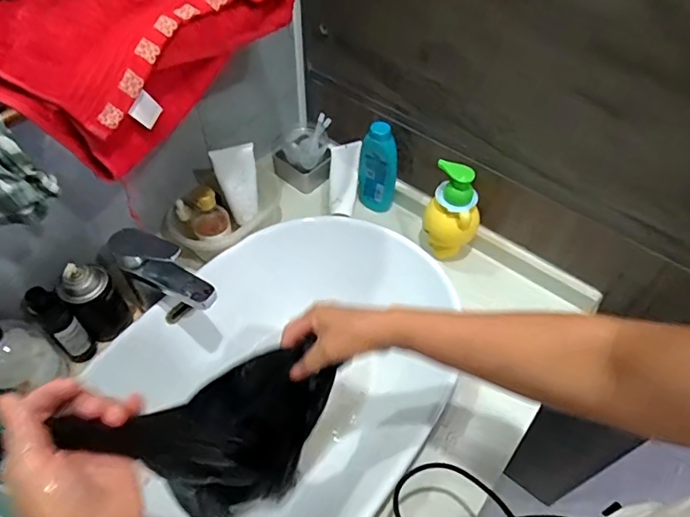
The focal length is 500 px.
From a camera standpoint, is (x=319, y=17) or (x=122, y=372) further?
(x=319, y=17)

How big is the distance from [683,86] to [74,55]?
0.588m

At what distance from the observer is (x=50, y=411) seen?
0.339 metres

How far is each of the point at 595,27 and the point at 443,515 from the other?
0.562 metres

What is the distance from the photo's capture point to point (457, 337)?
453mm

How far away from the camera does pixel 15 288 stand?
2.159 ft

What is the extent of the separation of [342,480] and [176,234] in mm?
416

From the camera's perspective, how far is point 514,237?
788 mm

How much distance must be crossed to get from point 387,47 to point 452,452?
57.2 cm

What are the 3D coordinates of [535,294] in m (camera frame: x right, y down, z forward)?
(0.300, 0.057, 0.780)

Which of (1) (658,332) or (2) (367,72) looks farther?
(2) (367,72)

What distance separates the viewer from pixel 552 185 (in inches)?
26.82

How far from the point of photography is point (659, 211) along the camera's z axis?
60.2 cm

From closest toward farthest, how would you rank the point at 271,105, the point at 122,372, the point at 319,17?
the point at 122,372 < the point at 319,17 < the point at 271,105

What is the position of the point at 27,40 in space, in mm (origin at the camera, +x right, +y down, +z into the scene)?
(-274, -188, 441)

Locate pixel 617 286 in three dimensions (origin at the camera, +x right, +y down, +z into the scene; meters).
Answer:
(0.390, 0.040, 0.708)

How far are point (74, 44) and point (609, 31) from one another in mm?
521

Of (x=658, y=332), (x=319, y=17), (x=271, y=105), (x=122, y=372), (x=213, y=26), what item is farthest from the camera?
(x=271, y=105)

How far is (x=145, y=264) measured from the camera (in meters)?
0.645

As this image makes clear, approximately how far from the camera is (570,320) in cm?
40.0

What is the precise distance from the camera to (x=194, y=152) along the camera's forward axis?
0.803m

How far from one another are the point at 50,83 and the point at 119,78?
56 mm

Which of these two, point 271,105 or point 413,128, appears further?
point 271,105
